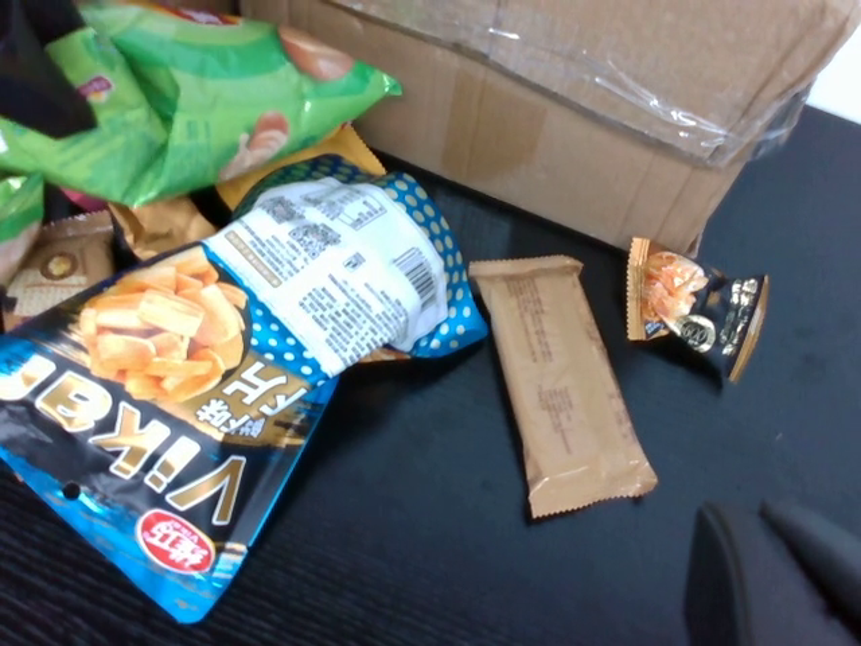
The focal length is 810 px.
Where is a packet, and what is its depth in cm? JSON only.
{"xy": [584, 458], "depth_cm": 39.3}
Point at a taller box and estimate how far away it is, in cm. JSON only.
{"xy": [611, 117], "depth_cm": 38.9}
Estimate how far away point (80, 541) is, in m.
0.364
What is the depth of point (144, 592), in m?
0.355
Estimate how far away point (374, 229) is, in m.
0.400
